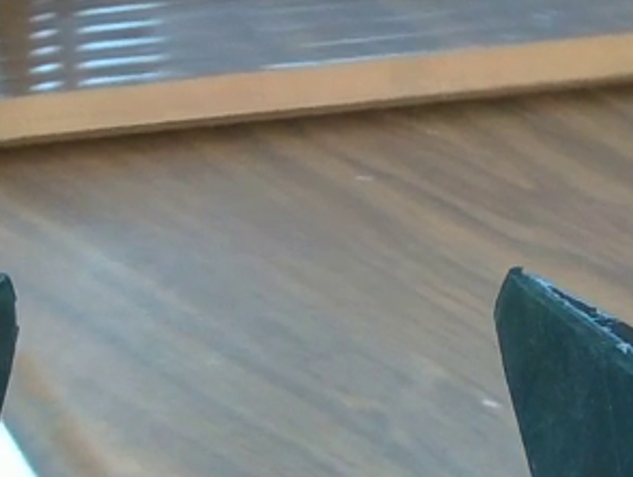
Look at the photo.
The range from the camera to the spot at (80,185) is 37 centimetres.
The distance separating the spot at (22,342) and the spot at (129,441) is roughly 6 centimetres.
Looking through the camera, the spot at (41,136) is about 35 centimetres away.
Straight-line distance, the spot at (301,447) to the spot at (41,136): 17 centimetres.
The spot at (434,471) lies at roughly 32 centimetres from the camera.
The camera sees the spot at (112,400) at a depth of 33 centimetres.
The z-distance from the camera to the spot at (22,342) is 34 centimetres.
